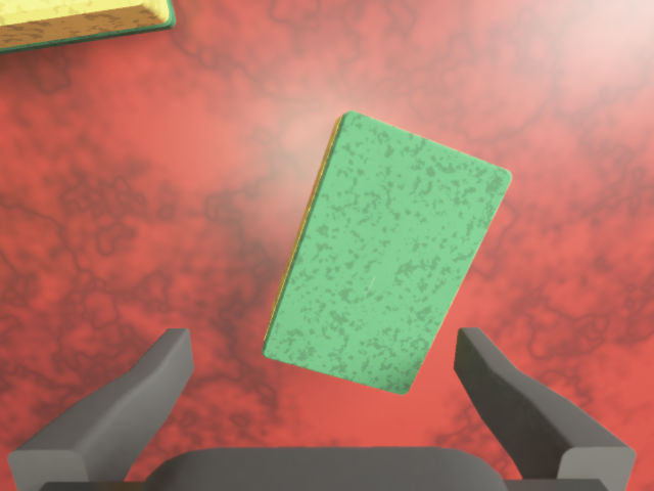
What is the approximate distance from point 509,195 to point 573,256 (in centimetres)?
4.4

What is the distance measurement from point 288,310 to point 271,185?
5.4 cm

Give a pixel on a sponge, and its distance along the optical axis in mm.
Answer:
(380, 253), 123 mm

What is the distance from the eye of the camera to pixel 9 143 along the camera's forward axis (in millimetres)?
142

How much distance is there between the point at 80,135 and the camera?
5.61 inches

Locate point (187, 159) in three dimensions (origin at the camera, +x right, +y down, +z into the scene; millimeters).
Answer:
(-56, -35, 147)

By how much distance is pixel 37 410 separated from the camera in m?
0.18

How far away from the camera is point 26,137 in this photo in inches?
5.58

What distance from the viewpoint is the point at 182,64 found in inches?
5.39

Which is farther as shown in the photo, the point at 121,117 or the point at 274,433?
the point at 274,433

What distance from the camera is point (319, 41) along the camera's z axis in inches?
5.38

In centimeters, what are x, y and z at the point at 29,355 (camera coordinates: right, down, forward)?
(-13.7, 5.1, 16.8)

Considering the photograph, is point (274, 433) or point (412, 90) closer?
point (412, 90)

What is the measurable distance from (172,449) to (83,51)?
183 mm

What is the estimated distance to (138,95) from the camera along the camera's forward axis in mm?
139

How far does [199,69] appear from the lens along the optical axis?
0.451ft

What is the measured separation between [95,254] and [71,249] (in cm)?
1.0
